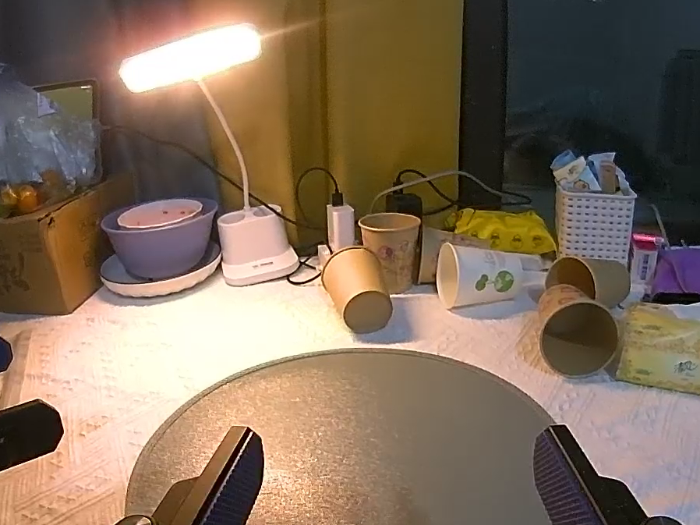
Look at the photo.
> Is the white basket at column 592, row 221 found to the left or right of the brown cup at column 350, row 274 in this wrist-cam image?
right
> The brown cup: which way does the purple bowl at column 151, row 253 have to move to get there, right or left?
right
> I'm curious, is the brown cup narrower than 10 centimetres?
Yes.
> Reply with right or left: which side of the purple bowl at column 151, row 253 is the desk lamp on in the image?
right
